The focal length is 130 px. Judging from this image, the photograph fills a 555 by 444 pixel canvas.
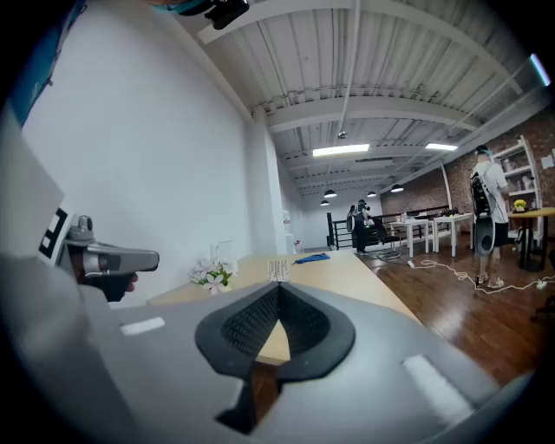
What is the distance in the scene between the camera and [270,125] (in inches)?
72.91

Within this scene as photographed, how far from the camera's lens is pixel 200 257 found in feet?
2.505

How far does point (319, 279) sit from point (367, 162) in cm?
433.7

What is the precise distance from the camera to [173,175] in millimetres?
612

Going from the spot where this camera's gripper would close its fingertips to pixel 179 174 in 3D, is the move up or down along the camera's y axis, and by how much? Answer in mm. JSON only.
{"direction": "up", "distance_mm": 308}

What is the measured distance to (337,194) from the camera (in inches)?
186.34

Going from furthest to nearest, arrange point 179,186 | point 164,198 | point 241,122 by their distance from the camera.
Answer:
point 241,122, point 179,186, point 164,198

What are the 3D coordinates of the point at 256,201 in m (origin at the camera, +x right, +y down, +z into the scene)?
(-0.309, -0.195, 1.630)

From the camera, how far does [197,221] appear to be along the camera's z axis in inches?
30.70

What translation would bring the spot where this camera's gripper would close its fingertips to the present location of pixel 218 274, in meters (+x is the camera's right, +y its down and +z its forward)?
(-0.213, 0.149, 0.306)

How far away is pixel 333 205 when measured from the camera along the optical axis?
4.758 m

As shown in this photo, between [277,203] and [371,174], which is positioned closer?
[277,203]

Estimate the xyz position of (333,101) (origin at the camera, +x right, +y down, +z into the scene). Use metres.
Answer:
(0.830, -1.812, 1.576)

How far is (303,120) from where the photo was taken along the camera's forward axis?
5.699 feet

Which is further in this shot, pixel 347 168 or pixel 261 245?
pixel 347 168

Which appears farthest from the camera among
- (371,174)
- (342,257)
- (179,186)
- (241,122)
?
(371,174)

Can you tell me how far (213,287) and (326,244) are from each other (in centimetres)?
484.1

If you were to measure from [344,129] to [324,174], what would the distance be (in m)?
2.222

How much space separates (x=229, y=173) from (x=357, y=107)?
2.122 metres

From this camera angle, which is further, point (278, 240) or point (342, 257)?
point (278, 240)

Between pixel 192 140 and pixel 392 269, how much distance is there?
3.240m

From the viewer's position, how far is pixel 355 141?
286.8 centimetres

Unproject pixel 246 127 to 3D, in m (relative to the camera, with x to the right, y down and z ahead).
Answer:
(-0.497, -1.318, 1.664)

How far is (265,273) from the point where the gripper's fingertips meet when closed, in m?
0.725

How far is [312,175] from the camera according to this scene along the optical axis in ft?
15.370

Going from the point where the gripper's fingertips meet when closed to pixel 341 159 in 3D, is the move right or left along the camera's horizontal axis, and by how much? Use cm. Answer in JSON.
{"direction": "right", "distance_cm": 173.7}

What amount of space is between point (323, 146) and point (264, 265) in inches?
131.14
